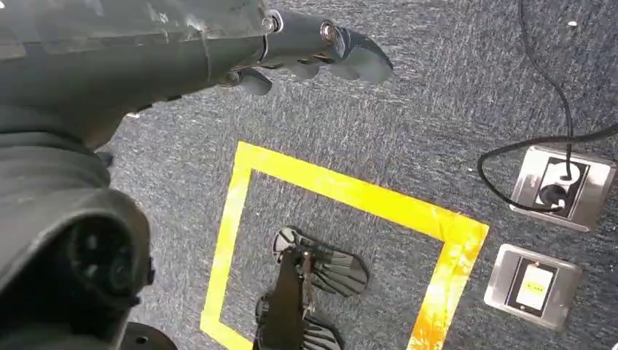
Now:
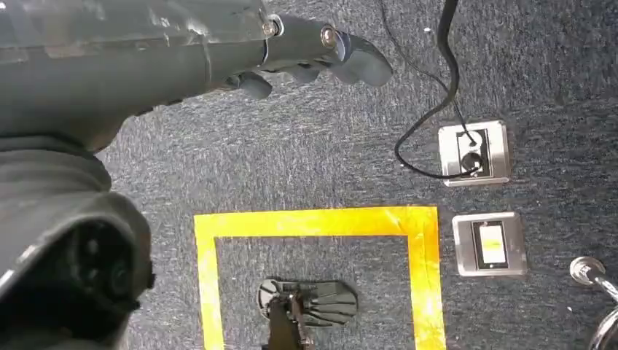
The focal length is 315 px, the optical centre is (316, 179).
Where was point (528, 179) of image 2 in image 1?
[613, 239]
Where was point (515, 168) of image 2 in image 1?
[603, 221]
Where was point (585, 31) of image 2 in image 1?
out of view
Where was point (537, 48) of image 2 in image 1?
out of view
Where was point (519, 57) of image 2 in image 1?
out of view
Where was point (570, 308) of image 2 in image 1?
out of view
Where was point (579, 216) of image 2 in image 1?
out of view
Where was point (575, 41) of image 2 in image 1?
out of view
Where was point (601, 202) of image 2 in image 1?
out of view
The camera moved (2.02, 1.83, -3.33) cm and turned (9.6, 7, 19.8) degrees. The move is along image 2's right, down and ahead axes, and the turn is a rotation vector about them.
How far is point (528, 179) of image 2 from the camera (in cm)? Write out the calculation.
In image 1: (613, 239)
Lens distortion: small
Without the rotation = (613, 239) rotated by (-9.6, -7, -19.8) degrees = (563, 194)
Shift in x = 563 - 528 = 35 px
Pixels from centre = 563 - 316 = 247 px
Depth = (focal length * move right - pixels from centre * move ahead) / shift = (315 * 2.02 - 247 * (-3.33)) / 35 = (636.3 - (-822.51)) / 35 = 1458.81 / 35 = 41.7 cm
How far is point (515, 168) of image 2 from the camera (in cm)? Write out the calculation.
In image 1: (603, 221)
Lens distortion: small
Without the rotation = (603, 221) rotated by (-9.6, -7, -19.8) degrees = (548, 182)
Shift in x = 548 - 515 = 33 px
Pixels from centre = 548 - 316 = 232 px
Depth = (focal length * move right - pixels from centre * move ahead) / shift = (315 * 2.02 - 232 * (-3.33)) / 33 = (636.3 - (-772.56)) / 33 = 1408.86 / 33 = 42.7 cm
